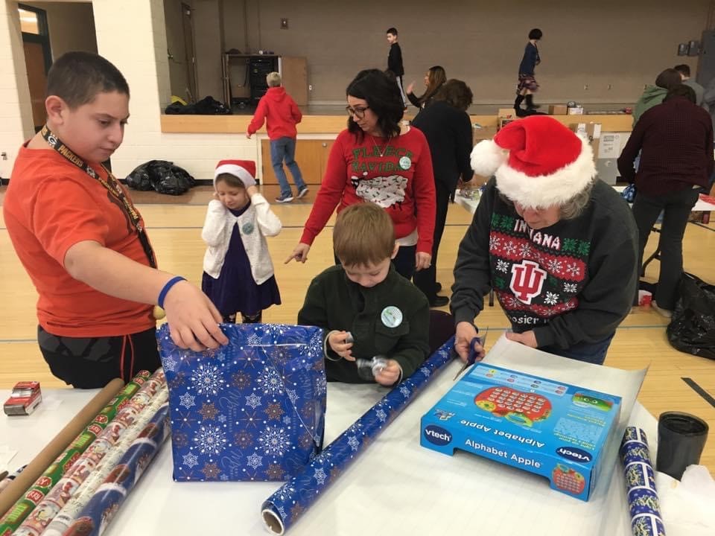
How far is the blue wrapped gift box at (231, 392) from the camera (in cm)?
96.6
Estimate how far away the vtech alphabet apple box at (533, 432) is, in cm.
108.1
